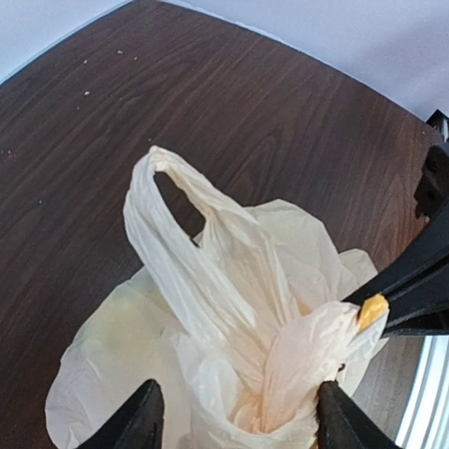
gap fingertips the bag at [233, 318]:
0.036 metres
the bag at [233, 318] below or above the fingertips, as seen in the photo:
above
